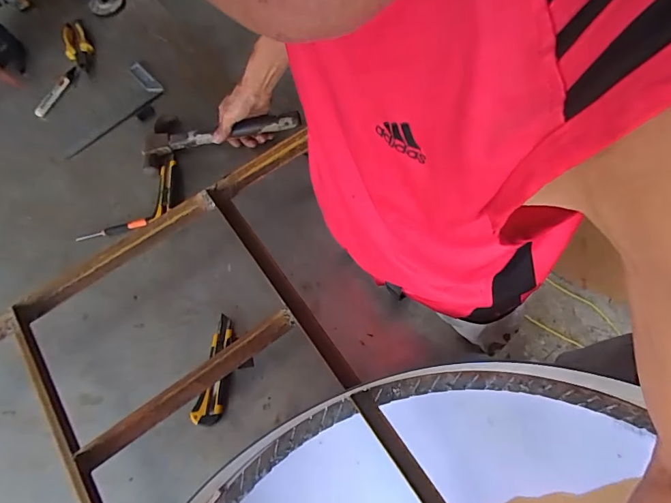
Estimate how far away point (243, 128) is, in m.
0.741
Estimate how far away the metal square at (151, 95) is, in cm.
82.8
